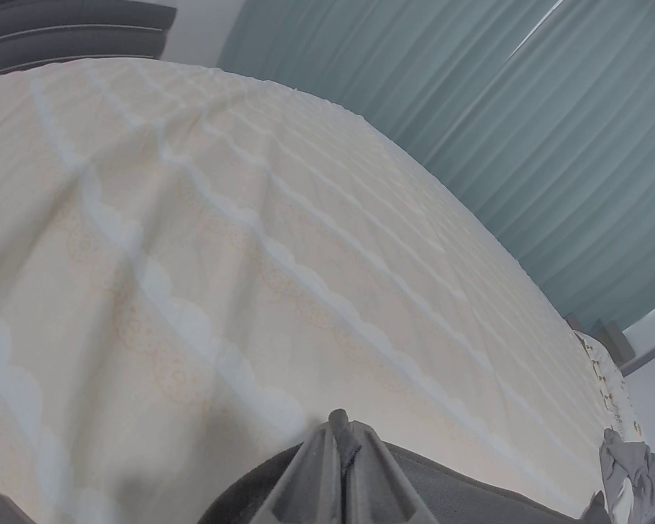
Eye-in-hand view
What depth does the camera see pixel <490, 310> at?
1: 43.6 cm
2: 31.1 cm
3: 61.1 cm
4: 85.7 cm
2
Camera-to-pixel <264, 166> range?
1: 23.6 cm
2: 8.2 cm
3: 13.9 cm
1
Range to pixel <439, 417>?
1: 20.8 cm
2: 8.6 cm
3: 13.4 cm
4: 32.4 cm
3
the depth at pixel <501, 94>?
1: 93.8 cm
2: 132.8 cm
3: 66.3 cm
1
Is pixel <444, 361> nearer the camera than pixel <508, 244>, or is it the reverse?
1: pixel <444, 361>
2: pixel <508, 244>
1
